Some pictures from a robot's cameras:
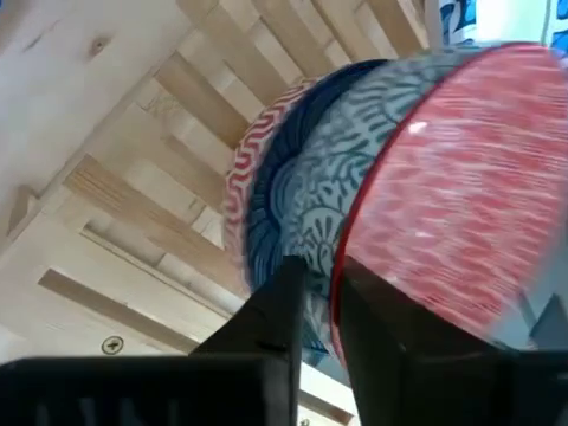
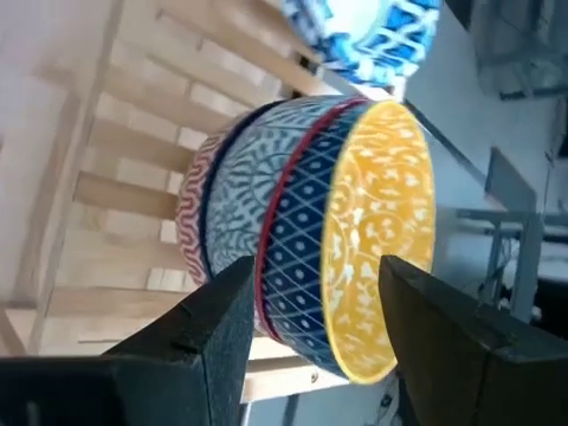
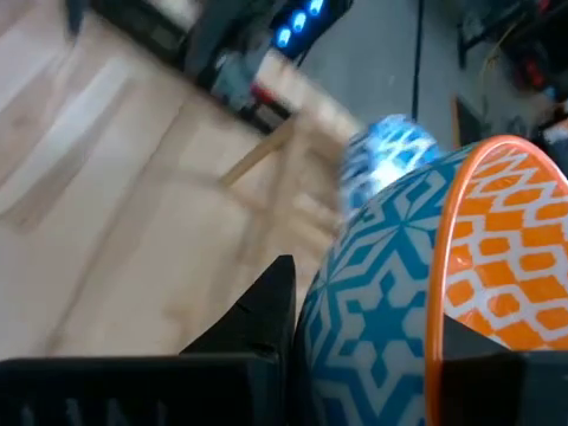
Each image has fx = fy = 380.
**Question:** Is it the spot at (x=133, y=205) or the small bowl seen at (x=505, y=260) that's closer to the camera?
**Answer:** small bowl seen at (x=505, y=260)

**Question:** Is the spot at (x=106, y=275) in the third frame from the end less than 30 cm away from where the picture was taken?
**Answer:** Yes.

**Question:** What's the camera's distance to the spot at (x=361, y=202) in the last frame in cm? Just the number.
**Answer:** 29.5

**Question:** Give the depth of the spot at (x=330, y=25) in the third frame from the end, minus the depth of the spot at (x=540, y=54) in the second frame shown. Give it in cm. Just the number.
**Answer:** -251.7

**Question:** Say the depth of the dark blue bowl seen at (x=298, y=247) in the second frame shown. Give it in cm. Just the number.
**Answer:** 13.1

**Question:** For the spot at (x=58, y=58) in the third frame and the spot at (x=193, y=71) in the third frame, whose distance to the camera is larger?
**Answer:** spot at (x=193, y=71) in the third frame

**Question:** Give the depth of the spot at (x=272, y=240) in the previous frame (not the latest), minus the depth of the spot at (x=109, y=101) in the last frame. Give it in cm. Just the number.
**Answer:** -30.7

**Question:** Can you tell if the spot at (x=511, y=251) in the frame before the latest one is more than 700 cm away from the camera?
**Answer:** No.

